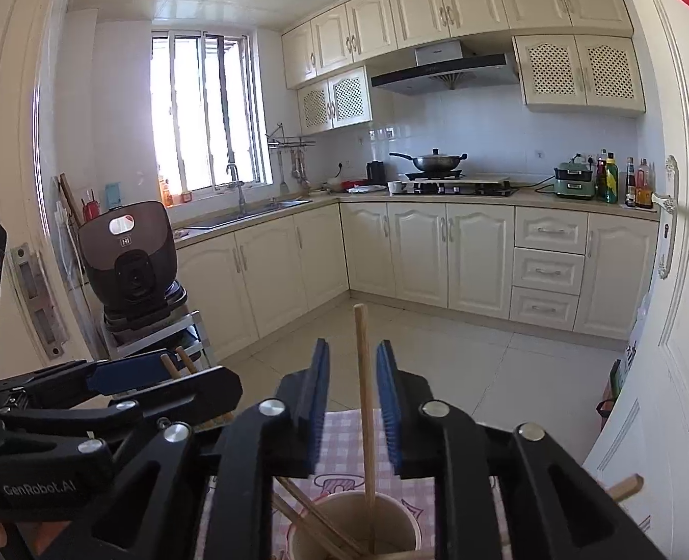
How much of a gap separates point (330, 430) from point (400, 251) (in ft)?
5.631

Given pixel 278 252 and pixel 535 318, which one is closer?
pixel 535 318

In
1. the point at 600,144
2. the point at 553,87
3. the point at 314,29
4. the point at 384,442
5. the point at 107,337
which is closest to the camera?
the point at 384,442

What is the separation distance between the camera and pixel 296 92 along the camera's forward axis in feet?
7.749

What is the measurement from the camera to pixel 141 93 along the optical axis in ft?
4.756

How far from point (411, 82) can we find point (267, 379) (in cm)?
195.4

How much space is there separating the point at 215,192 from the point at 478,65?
1.897 metres

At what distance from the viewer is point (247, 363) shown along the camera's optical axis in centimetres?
172.6

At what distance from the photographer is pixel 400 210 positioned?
1876mm

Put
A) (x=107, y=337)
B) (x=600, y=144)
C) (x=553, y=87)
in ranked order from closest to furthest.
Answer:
1. (x=107, y=337)
2. (x=553, y=87)
3. (x=600, y=144)

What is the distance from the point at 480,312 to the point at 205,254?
1.573m

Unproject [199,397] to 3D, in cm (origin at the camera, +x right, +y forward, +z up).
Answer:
(-5.4, 10.2, -4.4)

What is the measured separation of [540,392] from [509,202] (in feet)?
3.114

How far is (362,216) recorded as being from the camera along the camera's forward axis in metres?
2.081

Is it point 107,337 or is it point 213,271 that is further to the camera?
point 213,271

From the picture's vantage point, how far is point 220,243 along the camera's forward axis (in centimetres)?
152.6

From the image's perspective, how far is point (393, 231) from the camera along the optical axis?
196.6cm

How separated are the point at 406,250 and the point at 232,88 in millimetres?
1838

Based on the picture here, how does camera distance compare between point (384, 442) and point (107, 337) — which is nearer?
point (384, 442)

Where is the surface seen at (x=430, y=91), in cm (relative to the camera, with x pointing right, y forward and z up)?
(61.3, 191.2, 134.8)

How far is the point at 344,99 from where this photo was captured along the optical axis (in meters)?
2.108

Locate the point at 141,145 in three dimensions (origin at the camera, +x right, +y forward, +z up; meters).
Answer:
(-1.290, 1.552, 0.831)

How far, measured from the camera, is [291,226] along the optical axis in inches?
74.02
